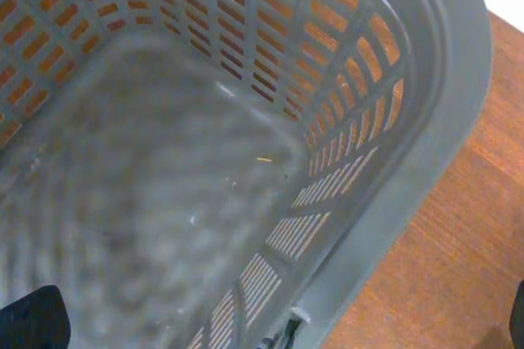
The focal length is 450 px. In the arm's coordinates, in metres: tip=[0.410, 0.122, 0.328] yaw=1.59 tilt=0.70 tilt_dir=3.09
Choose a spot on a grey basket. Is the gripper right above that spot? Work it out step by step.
Grey basket: pixel (293, 9)
Spot straight below the gripper: (279, 291)
Gap right in the image ≈ 0.007 m
Gap up in the image ≈ 0.151 m
Image right, in the arm's axes = (cos(yaw), sin(yaw)) = (cos(1.59), sin(1.59)) = (-0.019, 1.000)
Image up, in the arm's axes = (-sin(yaw), cos(yaw)) = (-1.000, -0.019)
Move = gap right * image right + gap up * image up = 0.007 * (-0.019, 1.000) + 0.151 * (-1.000, -0.019) = (-0.151, 0.004) m
New position = tip + move = (0.410, 0.122) + (-0.151, 0.004) = (0.259, 0.126) m
Distance to move = sqrt((-0.151)^2 + 0.004^2) = 0.151 m
Lined up (within 0.02 m)? 0.151 >= 0.02, so no
